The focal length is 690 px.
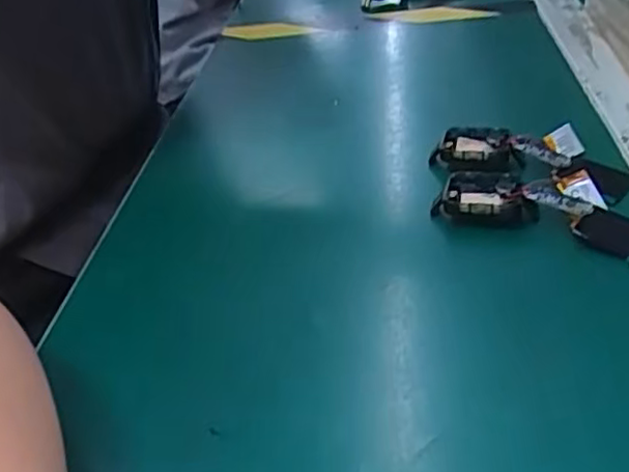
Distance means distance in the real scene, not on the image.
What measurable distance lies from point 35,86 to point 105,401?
233 mm

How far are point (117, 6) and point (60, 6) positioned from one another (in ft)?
0.15

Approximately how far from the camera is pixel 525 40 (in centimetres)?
65.9

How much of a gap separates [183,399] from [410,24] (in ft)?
1.34

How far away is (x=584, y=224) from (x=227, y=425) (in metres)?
0.29

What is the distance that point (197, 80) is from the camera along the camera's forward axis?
3.754 feet

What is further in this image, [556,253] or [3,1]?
[3,1]

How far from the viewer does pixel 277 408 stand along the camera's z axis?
0.48 metres

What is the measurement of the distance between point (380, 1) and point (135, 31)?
0.28m

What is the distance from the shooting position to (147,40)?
52.9 cm

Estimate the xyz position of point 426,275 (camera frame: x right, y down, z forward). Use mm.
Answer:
(67, 24, 416)

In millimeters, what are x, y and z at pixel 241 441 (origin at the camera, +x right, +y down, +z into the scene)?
(-50, 142, 485)

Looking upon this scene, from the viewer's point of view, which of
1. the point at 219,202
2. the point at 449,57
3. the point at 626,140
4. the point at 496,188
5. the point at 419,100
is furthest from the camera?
the point at 419,100

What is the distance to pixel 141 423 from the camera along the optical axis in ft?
1.62

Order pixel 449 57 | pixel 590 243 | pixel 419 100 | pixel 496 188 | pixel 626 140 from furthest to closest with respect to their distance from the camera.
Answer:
pixel 419 100
pixel 449 57
pixel 626 140
pixel 496 188
pixel 590 243

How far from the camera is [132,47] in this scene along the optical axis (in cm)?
51.6

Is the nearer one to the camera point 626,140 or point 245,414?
point 626,140

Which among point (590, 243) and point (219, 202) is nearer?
point (590, 243)

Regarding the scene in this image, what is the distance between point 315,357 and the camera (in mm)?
475

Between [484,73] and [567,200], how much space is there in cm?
43.4

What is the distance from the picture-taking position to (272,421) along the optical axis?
1.586ft

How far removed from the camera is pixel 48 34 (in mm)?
474

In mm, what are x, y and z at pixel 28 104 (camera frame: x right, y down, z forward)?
(-203, -94, 502)
